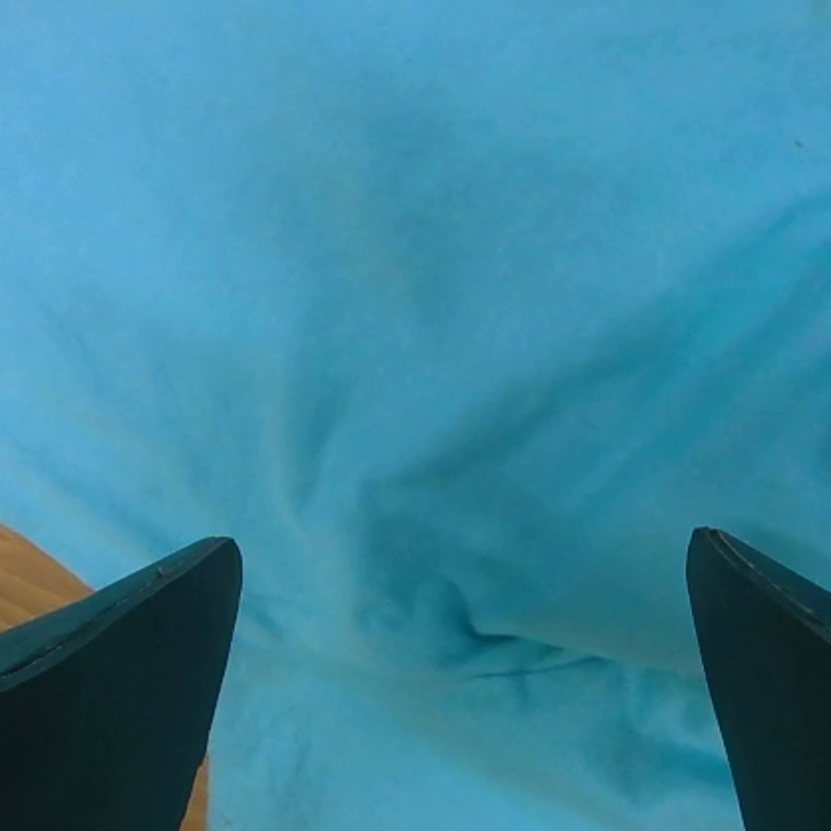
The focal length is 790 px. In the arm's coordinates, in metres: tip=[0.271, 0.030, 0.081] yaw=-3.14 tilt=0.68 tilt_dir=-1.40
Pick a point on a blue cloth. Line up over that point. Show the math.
Blue cloth: at (442, 285)
Where the gripper would land: (497, 480)
Gap right in the picture ≈ -0.013 m
Gap up in the picture ≈ 0.049 m
Picture right, in the arm's axes = (cos(yaw), sin(yaw)) = (cos(-3.14), sin(-3.14)) = (-1.000, -0.002)
Picture up, in the arm's axes = (-sin(yaw), cos(yaw)) = (0.002, -1.000)
Move = gap right × picture right + gap up × picture up = -0.013 × (-1.000, -0.002) + 0.049 × (0.002, -1.000) = (0.013, -0.049) m
Goal = tip + move = (0.271, 0.030) + (0.013, -0.049) = (0.284, -0.019) m
Length of the move = √(0.013² + (-0.049)²) = 0.051 m
Lined up already (within 0.02 m)? 0.051 ≥ 0.02, so no
